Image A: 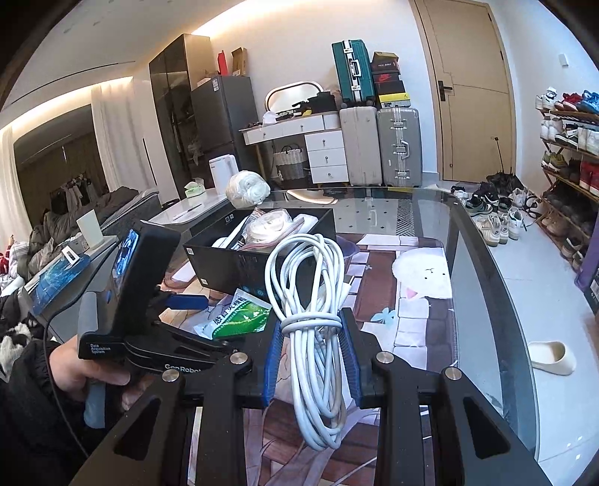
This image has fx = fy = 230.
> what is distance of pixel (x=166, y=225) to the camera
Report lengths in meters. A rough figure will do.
1.0
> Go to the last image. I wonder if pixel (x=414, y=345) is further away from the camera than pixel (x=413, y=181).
Nope
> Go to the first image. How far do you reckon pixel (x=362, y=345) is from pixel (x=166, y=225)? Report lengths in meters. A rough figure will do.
1.2
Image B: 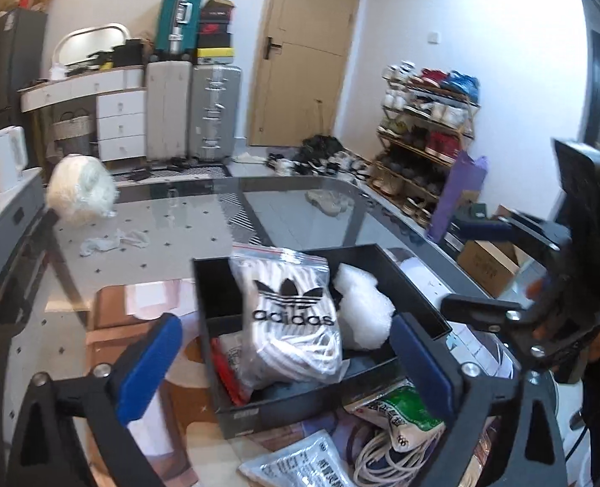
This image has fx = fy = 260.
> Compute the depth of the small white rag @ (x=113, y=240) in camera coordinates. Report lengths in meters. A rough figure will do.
0.3
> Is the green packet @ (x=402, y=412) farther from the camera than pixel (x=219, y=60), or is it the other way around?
pixel (x=219, y=60)
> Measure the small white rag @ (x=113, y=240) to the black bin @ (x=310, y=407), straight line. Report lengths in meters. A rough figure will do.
0.3
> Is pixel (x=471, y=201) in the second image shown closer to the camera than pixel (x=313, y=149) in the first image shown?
Yep
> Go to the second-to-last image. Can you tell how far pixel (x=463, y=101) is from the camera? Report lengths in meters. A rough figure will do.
1.4
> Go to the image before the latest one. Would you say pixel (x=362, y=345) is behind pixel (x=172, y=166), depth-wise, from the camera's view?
Nope
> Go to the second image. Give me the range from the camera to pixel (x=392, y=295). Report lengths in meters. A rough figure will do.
0.2
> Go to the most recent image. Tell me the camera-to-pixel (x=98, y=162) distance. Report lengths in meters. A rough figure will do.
0.3
